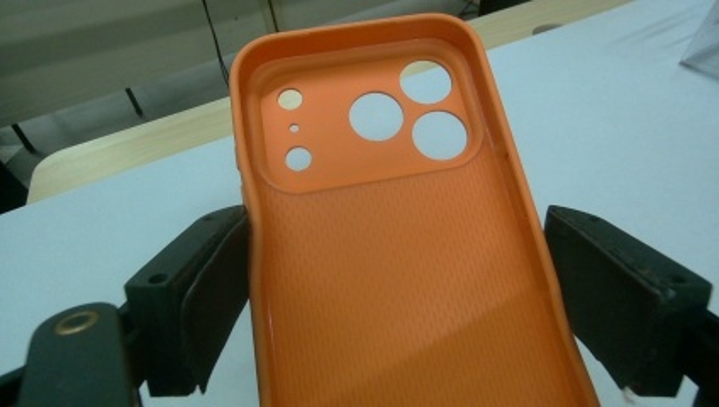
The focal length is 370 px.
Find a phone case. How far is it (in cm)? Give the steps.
Pixel: (399, 255)
Edges: (254, 235), (532, 208)
Apparent size = √((532 − 254)² + (235 − 208)²) = 279 px
Physical size ≈ 6.5 cm
Distance = focal length × physical size / apparent size = 370 × 6.5 / 279 = 8.6 cm
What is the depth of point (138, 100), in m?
1.569
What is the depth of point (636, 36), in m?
0.356
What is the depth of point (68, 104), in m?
1.147
